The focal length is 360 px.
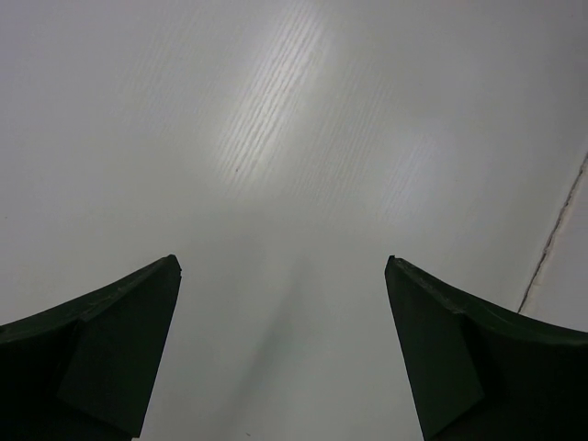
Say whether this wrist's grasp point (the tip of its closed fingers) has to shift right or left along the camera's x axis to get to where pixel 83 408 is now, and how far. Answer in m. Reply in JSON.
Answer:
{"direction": "left", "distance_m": 0.043}

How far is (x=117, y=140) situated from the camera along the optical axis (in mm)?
294

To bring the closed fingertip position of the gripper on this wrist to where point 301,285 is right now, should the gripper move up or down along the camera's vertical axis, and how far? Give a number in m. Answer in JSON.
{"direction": "down", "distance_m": 0.040}

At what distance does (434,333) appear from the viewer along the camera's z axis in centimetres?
9.9

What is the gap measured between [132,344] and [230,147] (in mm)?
226

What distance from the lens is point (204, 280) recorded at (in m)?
0.314

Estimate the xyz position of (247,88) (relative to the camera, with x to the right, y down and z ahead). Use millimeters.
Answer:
(-43, -114, 309)

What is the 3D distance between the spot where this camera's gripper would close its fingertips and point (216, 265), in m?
0.179

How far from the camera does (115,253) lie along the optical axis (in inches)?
11.80

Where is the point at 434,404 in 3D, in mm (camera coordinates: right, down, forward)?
(38, 51, 100)

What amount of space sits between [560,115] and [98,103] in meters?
0.435

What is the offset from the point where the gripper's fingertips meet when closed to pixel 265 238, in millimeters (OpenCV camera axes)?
(-21, -3, 171)

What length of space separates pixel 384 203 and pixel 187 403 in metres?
0.254

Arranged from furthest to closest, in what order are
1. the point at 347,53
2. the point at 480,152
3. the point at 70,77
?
1. the point at 480,152
2. the point at 347,53
3. the point at 70,77

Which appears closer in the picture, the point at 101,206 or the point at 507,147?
the point at 101,206

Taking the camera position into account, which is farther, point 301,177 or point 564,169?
point 564,169

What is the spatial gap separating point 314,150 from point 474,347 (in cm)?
26.2

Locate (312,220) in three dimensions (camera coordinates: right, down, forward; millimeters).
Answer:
(14, 0, 326)

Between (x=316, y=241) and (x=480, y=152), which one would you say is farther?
(x=480, y=152)

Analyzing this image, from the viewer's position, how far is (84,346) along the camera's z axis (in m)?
0.084

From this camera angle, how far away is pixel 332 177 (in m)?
0.327

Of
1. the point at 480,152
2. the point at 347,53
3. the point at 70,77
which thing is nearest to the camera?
the point at 70,77

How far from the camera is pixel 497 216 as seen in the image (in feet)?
1.172

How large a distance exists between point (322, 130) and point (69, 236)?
231 mm

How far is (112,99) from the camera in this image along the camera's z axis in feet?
0.957

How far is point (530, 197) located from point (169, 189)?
0.350 m

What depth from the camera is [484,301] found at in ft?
0.306
